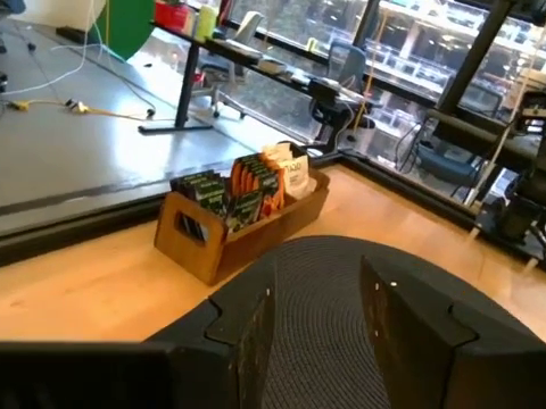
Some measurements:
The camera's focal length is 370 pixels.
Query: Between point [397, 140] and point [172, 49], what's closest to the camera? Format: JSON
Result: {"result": "point [397, 140]"}
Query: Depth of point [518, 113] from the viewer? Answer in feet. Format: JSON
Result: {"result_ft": 1.7}
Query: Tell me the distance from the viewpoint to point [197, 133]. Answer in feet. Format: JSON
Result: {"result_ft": 10.1}
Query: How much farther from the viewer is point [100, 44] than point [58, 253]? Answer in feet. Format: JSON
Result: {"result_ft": 12.4}
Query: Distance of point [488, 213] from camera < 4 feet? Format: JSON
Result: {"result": true}
